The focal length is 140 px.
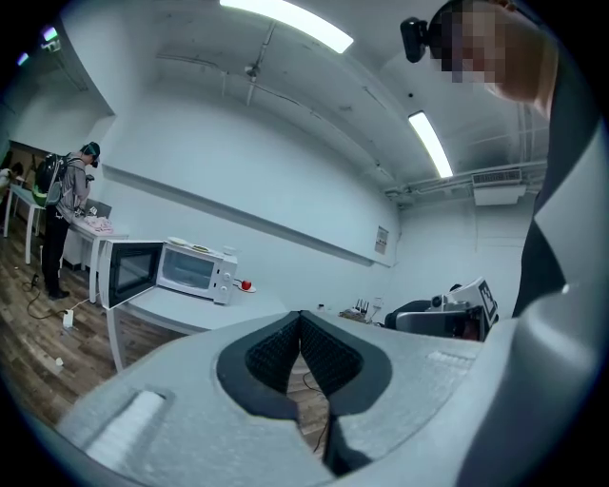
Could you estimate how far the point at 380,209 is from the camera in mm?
2881

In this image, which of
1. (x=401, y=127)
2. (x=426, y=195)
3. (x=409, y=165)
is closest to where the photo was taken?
(x=401, y=127)

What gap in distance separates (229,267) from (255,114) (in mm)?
2287

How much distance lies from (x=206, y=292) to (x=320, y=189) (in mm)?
2034

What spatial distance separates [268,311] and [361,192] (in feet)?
8.62

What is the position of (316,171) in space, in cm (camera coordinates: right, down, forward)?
(22.8, -112.4, 214.6)

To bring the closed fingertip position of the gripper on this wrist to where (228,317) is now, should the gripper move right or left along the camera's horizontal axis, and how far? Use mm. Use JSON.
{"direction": "left", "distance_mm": 372}

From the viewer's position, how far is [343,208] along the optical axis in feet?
7.90

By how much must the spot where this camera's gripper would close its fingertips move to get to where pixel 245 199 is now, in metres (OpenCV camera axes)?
(-0.717, -0.598, 1.602)

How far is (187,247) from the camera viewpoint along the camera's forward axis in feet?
2.18

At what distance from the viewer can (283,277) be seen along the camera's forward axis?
2.08m

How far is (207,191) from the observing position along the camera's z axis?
150.7 cm

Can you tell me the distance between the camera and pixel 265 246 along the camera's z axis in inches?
77.42

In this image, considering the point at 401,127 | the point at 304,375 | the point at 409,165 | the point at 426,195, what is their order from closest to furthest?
the point at 304,375 < the point at 401,127 < the point at 409,165 < the point at 426,195

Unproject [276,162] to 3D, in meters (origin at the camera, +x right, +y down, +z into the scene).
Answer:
(-0.362, -1.133, 1.862)

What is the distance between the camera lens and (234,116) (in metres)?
1.55

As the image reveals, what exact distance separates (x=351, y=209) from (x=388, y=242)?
1.38 metres

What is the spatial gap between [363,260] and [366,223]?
752mm

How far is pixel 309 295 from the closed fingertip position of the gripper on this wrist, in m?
2.33

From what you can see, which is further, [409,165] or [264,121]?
[409,165]

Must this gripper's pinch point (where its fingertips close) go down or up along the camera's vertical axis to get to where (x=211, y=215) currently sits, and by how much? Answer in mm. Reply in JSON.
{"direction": "up", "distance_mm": 398}

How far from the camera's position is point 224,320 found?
58.3 cm

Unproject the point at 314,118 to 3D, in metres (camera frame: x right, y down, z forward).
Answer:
(0.187, -1.868, 1.767)

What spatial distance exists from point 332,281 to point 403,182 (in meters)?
2.58

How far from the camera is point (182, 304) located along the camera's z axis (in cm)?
54.3

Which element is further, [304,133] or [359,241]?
[359,241]
